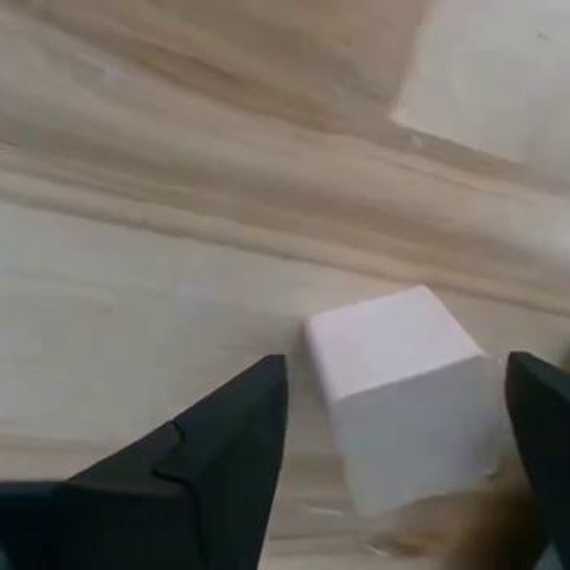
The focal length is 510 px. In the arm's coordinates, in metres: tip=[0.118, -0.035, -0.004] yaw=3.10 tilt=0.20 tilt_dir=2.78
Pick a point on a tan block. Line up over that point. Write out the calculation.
Tan block: at (406, 388)
Where the gripper would land: (403, 374)
Error right in the picture ~ -0.004 m
Error up in the picture ~ 0.007 m, after correcting for the viewing angle (in raw pixels, the point is below the landing spot)
Picture right, in the arm's axes = (cos(yaw), sin(yaw)) = (cos(3.10), sin(3.10)) = (-0.999, 0.042)
Picture up, in the arm's axes = (-sin(yaw), cos(yaw)) = (-0.042, -0.999)
Move = error right * picture right + error up * picture up = -0.004 * (-0.999, 0.042) + 0.007 * (-0.042, -0.999) = (0.004, -0.007) m
Target = tip + move = (0.118, -0.035) + (0.004, -0.007) = (0.122, -0.042) m
Distance to move = sqrt(0.004**2 + (-0.007)**2) = 0.008 m
Lined up already (within 0.02 m)? 0.008 < 0.02, so yes
